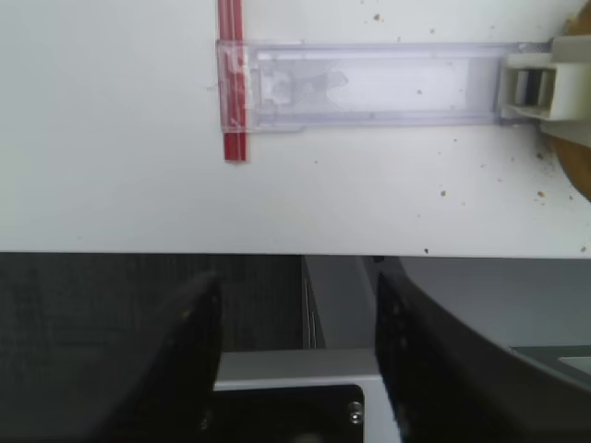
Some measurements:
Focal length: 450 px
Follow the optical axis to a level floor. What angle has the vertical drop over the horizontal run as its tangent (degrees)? 70
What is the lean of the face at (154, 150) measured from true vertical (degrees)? 90
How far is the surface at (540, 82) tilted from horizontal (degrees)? 88
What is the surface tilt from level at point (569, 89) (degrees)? 15
